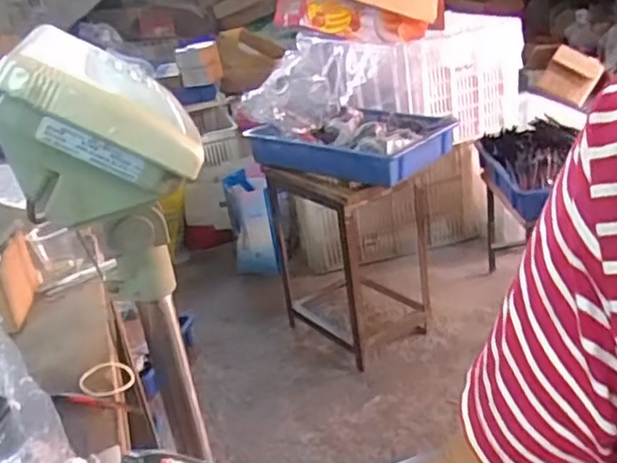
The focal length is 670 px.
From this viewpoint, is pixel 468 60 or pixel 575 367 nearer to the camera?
pixel 575 367

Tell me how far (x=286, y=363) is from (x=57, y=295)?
986 mm

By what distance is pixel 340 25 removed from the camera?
187.4cm

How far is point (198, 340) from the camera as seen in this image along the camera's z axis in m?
1.756

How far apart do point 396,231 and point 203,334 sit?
2.184ft

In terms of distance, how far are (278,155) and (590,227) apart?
1.305m

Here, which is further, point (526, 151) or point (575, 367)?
point (526, 151)

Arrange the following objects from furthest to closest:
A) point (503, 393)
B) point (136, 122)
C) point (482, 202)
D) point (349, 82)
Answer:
point (482, 202), point (349, 82), point (136, 122), point (503, 393)

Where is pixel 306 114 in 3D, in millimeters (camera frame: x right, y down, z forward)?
(-4, -290, 1654)

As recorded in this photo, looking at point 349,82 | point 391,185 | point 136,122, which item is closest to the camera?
point 136,122

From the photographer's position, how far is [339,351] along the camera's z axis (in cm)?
165.9

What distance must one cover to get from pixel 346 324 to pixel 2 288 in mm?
1187

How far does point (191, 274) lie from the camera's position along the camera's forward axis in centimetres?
219.7

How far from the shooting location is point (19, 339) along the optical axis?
0.682 metres

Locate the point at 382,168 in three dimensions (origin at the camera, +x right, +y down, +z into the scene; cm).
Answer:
(15.4, -13.0, 137.4)

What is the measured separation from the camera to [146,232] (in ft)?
2.124

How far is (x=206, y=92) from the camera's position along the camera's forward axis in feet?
9.189

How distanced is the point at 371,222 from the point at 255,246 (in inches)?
15.84

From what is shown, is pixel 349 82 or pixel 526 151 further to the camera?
pixel 349 82

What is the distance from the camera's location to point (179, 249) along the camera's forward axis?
87.95 inches

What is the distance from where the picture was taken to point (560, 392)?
0.857 feet

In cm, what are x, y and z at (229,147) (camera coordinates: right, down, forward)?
(-28.9, -30.7, 246.0)

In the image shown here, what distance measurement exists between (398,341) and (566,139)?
66.6cm
